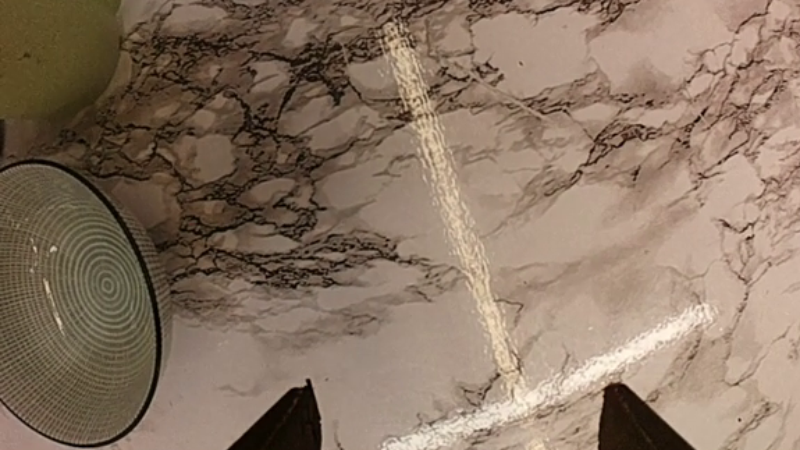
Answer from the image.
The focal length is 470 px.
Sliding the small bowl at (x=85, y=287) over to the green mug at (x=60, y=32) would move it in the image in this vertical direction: up.
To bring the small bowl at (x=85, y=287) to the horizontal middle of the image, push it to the right.
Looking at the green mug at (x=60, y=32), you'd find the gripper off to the right in this shot.
